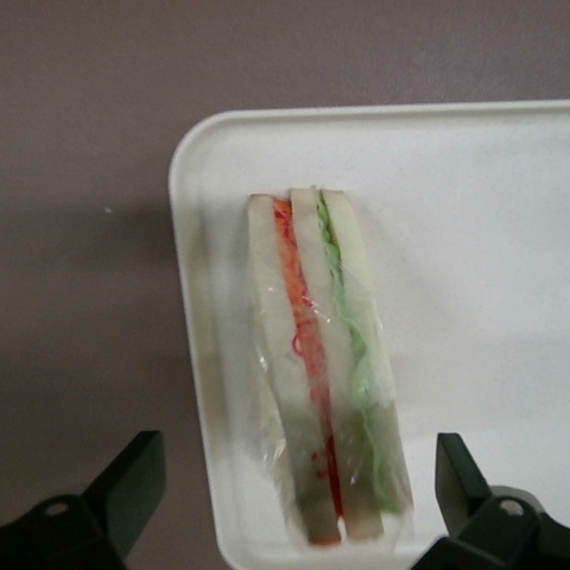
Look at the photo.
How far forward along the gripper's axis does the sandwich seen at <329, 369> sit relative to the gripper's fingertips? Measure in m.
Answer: 0.008 meters
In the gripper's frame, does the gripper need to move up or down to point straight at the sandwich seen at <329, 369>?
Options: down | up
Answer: up
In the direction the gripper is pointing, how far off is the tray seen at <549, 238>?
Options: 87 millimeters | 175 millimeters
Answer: 87 millimeters
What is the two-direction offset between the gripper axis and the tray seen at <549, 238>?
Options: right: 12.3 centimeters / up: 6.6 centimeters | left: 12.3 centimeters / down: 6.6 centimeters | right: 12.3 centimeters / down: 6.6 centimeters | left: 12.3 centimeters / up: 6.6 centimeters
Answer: right: 12.3 centimeters / up: 6.6 centimeters
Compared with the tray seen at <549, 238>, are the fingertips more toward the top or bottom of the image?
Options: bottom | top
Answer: bottom
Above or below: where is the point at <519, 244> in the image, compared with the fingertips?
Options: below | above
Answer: above
